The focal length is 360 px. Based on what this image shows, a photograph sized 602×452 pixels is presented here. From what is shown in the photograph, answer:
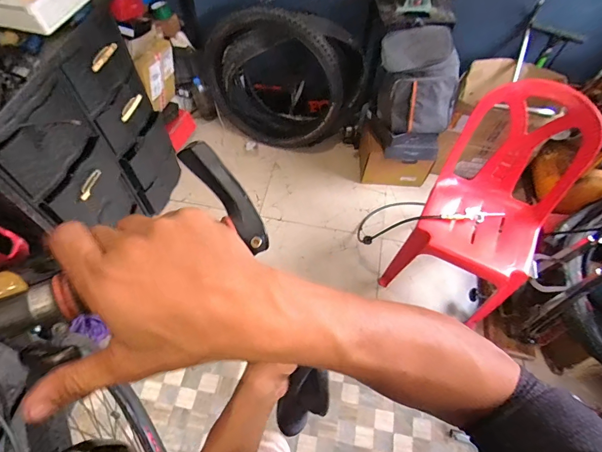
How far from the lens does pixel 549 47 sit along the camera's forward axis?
1697 mm

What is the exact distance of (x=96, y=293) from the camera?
0.20m

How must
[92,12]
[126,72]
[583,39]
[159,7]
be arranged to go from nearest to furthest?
1. [92,12]
2. [126,72]
3. [583,39]
4. [159,7]

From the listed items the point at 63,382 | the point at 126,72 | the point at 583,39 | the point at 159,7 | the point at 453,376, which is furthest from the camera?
the point at 159,7

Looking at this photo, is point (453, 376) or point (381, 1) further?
point (381, 1)

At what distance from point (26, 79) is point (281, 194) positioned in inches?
44.90

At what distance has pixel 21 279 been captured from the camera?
23.8cm

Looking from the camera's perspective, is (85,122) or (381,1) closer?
(85,122)

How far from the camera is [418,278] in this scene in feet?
5.26

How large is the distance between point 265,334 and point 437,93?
1.51m

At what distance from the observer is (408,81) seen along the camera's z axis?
55.83 inches

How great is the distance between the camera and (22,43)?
39.70 inches

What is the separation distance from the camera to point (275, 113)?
2089 millimetres

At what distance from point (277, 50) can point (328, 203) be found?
2.750 feet

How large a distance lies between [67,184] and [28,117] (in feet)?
0.79

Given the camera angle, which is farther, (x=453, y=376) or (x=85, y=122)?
(x=85, y=122)

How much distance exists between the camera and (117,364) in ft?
0.71

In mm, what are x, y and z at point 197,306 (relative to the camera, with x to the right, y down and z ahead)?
(-60, 47, 210)

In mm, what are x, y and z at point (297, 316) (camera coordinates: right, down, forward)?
(-2, 57, 231)

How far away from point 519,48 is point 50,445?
218.4 cm

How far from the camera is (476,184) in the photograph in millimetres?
1527

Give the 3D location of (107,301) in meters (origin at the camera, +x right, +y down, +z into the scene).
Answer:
(-0.109, 0.043, 0.205)

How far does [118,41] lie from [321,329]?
140.1cm
